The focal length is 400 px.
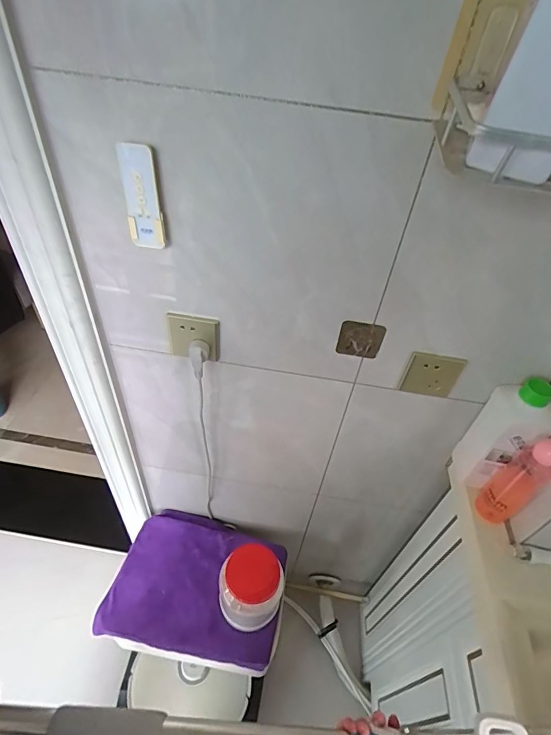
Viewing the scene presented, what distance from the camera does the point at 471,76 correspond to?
1.257ft

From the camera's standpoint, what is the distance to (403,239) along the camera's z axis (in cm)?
50.6

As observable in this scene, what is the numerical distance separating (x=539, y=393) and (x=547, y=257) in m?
0.215

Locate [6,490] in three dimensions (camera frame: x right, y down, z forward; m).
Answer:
(-1.139, 0.523, 1.687)

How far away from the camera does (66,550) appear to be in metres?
1.495

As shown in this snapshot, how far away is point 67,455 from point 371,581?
139.4 cm

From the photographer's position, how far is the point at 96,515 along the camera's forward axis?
5.131 ft

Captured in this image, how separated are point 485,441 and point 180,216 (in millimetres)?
585

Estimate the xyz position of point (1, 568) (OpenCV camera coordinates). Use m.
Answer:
(-1.000, 0.735, 1.452)

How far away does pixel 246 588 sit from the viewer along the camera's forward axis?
85.4 centimetres

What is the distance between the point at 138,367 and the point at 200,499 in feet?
1.615

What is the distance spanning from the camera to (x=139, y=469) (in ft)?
3.454

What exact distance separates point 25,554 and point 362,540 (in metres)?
1.241

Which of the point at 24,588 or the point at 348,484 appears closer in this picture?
the point at 348,484

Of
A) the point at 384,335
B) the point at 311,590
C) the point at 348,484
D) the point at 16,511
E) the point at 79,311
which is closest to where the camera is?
the point at 384,335

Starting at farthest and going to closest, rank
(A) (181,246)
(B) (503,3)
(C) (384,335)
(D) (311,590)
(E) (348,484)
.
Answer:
1. (D) (311,590)
2. (E) (348,484)
3. (C) (384,335)
4. (A) (181,246)
5. (B) (503,3)

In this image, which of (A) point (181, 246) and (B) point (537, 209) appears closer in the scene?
(B) point (537, 209)

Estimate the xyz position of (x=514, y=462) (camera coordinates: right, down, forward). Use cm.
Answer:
(38.7, 15.4, 64.4)

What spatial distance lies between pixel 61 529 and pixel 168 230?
1.464 metres

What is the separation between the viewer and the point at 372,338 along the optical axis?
2.065 feet

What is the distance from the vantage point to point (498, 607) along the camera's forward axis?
614 mm

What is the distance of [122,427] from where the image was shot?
3.150 ft
